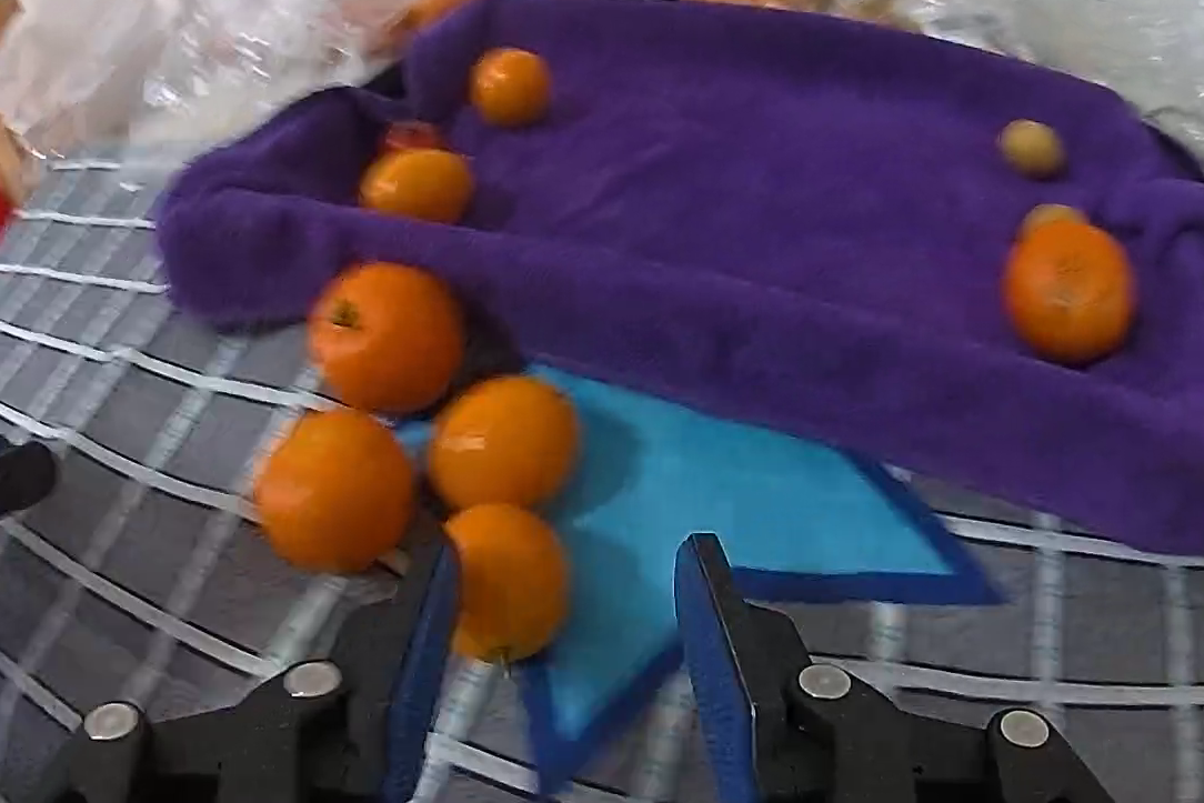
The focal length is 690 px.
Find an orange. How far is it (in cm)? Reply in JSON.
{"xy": [507, 583], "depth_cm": 12.7}
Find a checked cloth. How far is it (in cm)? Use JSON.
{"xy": [1112, 622], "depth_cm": 11.8}
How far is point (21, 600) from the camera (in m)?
0.151
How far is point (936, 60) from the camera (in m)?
0.251
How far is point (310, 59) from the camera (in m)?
0.326
